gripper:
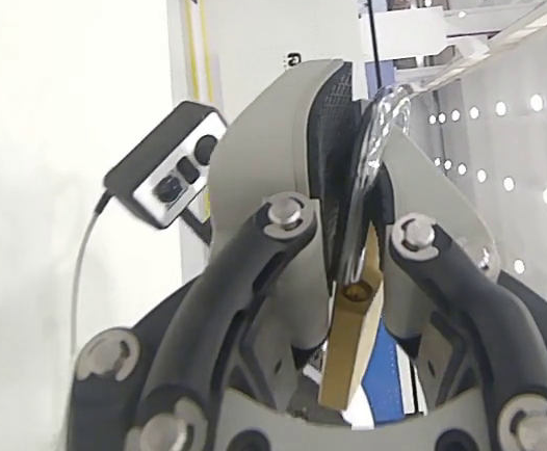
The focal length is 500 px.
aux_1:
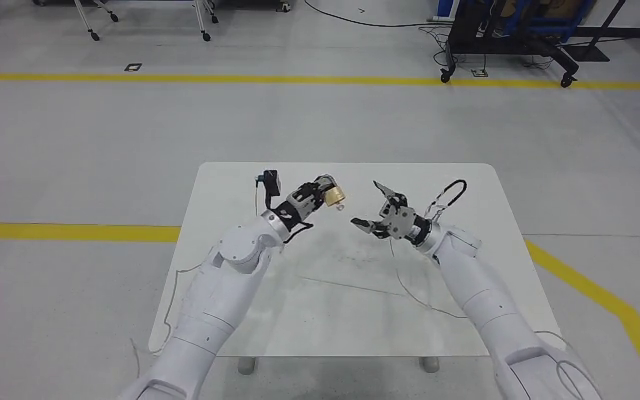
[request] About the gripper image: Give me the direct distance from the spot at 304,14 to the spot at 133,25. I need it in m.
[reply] about 2.66m
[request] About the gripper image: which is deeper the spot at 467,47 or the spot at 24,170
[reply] the spot at 467,47
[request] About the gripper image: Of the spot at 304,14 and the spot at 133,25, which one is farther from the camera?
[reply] the spot at 304,14
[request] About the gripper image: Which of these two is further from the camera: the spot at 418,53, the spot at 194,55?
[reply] the spot at 418,53
